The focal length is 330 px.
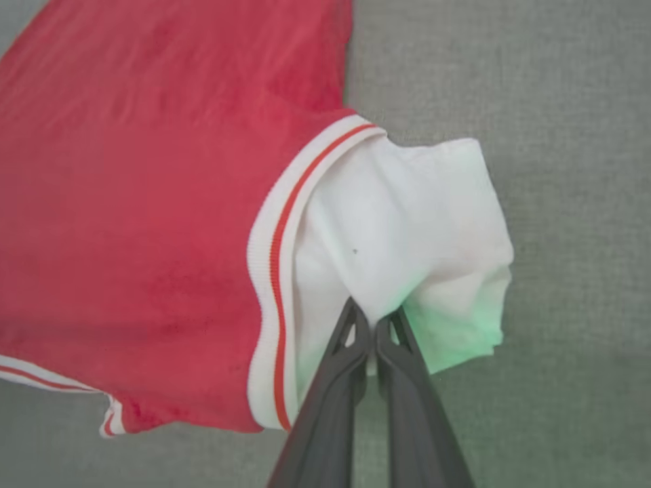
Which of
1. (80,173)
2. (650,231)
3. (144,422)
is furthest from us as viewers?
(80,173)

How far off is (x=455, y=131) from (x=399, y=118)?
0.098ft

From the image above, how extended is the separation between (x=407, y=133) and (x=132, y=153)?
168mm

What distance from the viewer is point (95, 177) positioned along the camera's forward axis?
0.22 m

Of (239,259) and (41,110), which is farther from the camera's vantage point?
(41,110)

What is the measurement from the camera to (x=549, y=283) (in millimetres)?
133

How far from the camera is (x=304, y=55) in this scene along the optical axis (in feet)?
0.61

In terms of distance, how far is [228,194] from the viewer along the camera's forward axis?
7.08 inches

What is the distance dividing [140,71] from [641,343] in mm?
318

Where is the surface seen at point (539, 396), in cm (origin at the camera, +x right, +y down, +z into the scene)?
(8.7, 6.2, 12.6)

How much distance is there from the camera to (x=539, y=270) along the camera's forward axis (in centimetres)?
13.5

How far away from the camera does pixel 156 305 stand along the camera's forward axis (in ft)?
0.57

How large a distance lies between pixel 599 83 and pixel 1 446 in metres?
0.41

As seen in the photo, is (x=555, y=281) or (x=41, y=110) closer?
(x=555, y=281)

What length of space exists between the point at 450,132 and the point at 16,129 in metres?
0.31

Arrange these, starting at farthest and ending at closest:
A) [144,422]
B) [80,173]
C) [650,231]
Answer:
[80,173] > [144,422] > [650,231]

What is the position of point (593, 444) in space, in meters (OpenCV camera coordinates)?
(0.104, 0.079, 0.117)

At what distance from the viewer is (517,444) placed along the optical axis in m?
0.13

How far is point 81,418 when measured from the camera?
200mm

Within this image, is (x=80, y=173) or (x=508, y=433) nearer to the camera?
(x=508, y=433)

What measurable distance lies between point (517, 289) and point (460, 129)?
0.272ft

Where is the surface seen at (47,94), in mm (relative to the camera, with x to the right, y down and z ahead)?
(-208, -112, 264)

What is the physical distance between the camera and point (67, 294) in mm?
195
